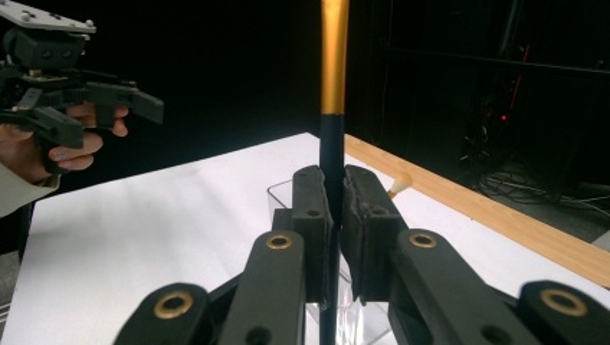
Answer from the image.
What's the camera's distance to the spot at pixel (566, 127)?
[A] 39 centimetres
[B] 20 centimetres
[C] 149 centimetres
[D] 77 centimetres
C
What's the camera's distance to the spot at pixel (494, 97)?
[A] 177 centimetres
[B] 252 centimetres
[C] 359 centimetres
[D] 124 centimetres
A
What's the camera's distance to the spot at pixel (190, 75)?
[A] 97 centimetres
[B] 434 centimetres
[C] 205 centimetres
A
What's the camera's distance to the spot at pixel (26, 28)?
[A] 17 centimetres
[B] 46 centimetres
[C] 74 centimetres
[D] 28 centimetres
D
